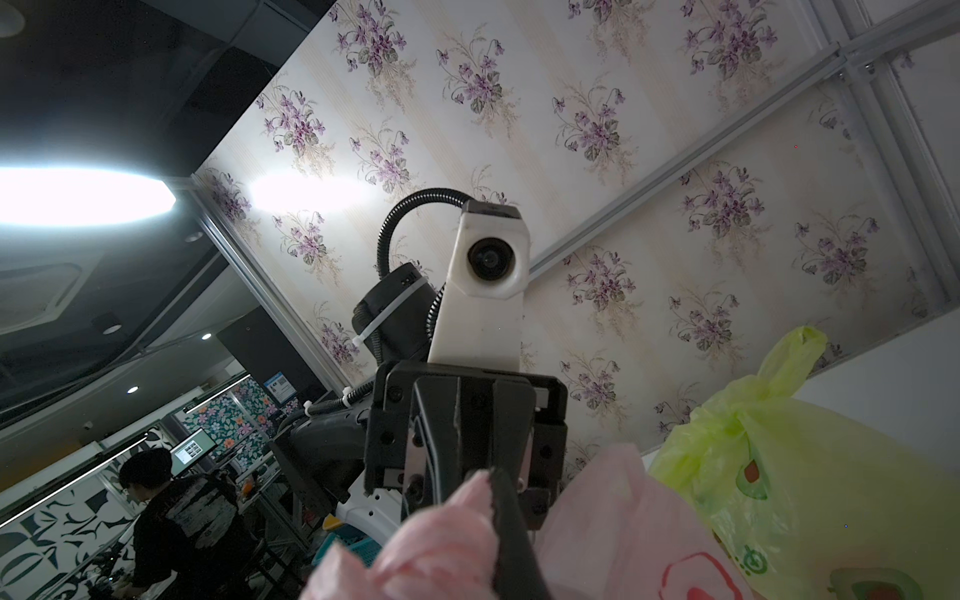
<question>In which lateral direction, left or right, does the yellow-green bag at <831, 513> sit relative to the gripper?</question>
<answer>Pretty sure it's right.</answer>
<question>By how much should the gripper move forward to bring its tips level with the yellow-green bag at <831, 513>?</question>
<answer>It's 0.102 meters.</answer>
